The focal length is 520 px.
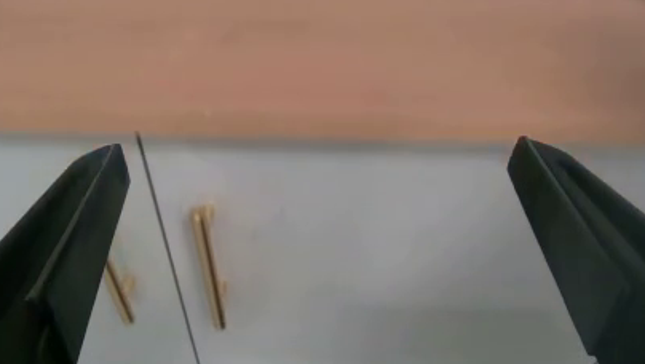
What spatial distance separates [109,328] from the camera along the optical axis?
50.8cm

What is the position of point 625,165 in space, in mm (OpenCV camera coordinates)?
(198, -11, 357)

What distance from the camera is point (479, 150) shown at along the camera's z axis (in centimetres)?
34.3

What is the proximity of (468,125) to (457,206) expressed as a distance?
0.285 ft

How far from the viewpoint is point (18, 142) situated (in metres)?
0.326

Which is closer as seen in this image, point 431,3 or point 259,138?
point 259,138

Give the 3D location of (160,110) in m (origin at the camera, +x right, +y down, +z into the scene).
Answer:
(-0.095, -0.042, 0.300)

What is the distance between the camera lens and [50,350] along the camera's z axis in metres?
0.084

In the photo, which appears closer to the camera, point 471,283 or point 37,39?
point 37,39

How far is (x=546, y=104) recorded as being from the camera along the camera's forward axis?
1.045 feet

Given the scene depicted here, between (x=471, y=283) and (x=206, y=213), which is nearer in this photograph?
(x=206, y=213)

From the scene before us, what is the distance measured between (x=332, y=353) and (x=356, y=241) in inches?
7.46

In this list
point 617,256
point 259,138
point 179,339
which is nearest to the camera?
point 617,256

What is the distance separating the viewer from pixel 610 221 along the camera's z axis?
0.107m

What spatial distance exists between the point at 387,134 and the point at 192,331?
315mm

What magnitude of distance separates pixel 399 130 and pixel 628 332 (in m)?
0.229

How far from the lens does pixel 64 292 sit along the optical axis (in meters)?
0.090

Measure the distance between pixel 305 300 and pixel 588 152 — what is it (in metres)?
0.257

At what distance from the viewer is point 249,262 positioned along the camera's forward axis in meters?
0.429

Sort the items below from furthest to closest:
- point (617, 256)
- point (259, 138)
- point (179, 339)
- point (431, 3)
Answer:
point (179, 339) > point (431, 3) > point (259, 138) > point (617, 256)

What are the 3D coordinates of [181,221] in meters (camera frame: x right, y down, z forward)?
(-0.108, 0.030, 0.391)

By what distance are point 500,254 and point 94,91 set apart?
322 millimetres

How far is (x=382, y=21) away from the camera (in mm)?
392
